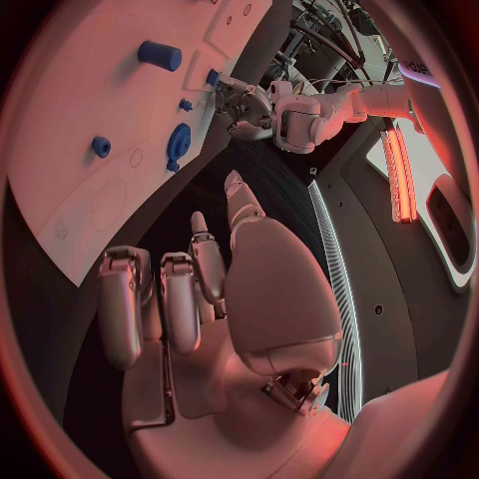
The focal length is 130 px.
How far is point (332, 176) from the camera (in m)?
2.081
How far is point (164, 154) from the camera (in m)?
0.204
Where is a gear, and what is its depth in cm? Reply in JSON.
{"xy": [180, 143], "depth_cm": 20.9}
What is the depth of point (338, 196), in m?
1.806
